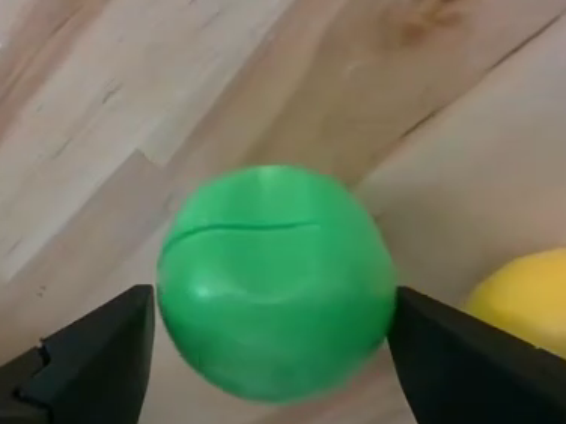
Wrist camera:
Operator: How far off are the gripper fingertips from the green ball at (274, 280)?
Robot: about 2.4 centimeters
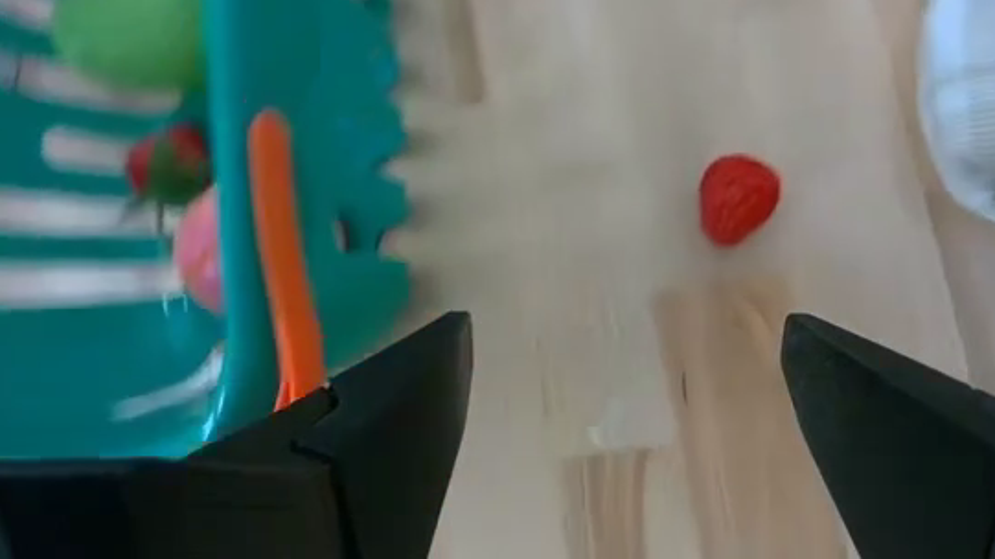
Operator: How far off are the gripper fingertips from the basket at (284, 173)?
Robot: about 8.8 centimeters
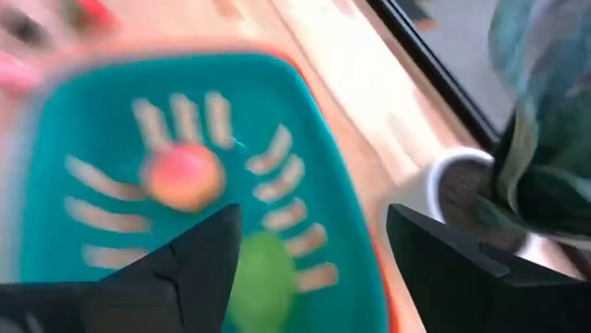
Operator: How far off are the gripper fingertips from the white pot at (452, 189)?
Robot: about 16.6 centimeters
